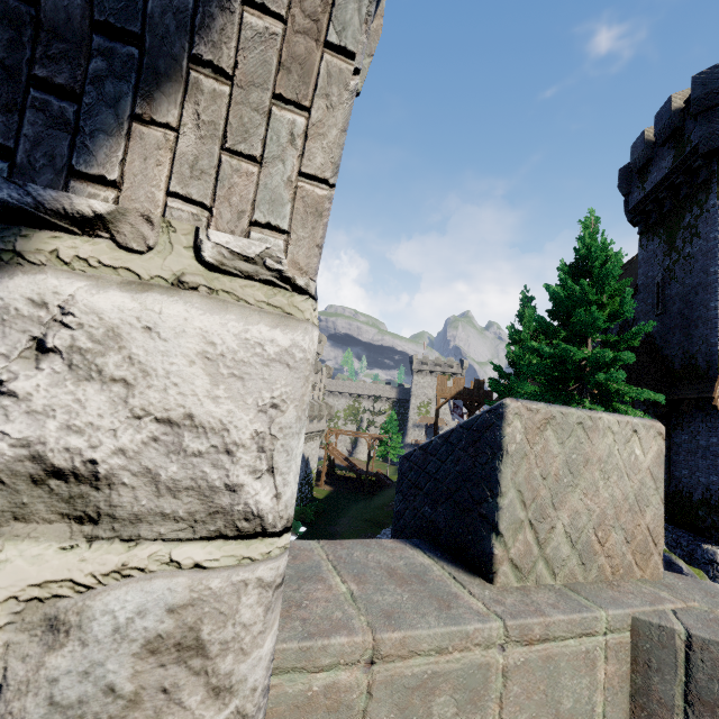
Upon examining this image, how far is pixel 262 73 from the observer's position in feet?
3.12

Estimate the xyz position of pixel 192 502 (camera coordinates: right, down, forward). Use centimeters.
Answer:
(-41, 35, 89)

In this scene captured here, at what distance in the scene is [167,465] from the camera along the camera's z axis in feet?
2.88

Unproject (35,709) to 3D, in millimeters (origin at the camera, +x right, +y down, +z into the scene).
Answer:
(-683, 738, 758)

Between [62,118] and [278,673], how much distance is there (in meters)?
1.73

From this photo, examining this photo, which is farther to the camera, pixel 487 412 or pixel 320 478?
pixel 320 478

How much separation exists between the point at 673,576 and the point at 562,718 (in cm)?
139

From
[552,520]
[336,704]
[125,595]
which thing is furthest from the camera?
[552,520]

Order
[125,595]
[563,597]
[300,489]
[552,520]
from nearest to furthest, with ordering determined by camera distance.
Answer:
1. [125,595]
2. [563,597]
3. [552,520]
4. [300,489]

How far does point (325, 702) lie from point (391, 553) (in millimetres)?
928

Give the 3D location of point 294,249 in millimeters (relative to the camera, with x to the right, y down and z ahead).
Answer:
(-184, -313, 1026)

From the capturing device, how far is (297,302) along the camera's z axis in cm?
103

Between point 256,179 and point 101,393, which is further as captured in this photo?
point 256,179

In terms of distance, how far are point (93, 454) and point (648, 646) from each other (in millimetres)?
2525

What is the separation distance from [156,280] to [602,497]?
2.57 meters

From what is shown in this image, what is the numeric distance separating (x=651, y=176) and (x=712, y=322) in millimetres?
9566

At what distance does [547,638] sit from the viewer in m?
1.62

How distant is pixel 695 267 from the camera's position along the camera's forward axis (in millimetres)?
16328

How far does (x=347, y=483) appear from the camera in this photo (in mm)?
52625

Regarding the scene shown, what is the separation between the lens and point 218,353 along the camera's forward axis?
0.94 m

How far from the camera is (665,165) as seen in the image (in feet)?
60.1

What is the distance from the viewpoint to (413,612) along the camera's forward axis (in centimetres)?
154

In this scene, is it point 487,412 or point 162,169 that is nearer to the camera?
point 162,169
